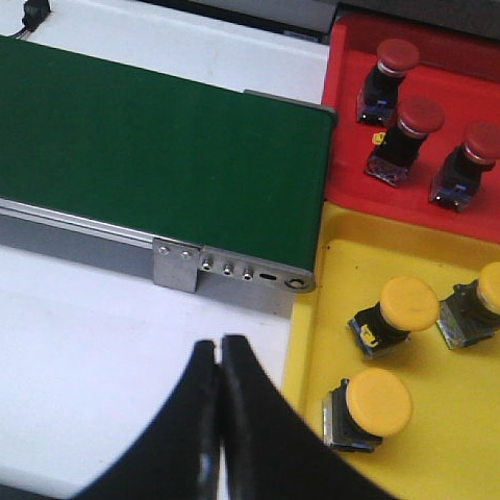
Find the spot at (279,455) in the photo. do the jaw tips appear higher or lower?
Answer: Higher.
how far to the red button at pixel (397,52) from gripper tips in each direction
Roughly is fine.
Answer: 15 cm to the right, 6 cm up, 38 cm forward.
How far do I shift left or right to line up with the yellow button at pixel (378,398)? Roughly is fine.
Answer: 9 cm to the right.
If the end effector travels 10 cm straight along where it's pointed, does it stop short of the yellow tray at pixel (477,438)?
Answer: Yes.
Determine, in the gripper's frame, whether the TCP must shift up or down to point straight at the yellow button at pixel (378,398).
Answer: Down.
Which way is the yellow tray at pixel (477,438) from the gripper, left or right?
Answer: Right.
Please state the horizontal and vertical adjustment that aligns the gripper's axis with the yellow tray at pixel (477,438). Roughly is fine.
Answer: 18 cm to the right, 19 cm down.
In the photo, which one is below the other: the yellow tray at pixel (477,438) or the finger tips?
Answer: The yellow tray at pixel (477,438).
